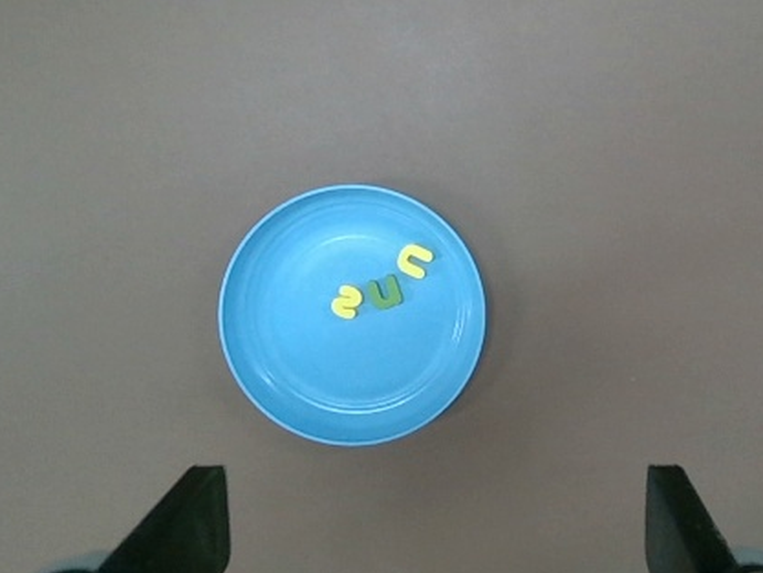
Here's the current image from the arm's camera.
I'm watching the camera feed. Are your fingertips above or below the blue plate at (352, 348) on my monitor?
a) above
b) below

b

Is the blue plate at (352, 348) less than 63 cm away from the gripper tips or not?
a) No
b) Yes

b

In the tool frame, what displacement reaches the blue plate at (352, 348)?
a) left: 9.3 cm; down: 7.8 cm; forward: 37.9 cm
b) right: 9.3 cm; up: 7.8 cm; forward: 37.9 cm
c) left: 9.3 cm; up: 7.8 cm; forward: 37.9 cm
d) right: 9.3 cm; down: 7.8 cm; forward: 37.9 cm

a

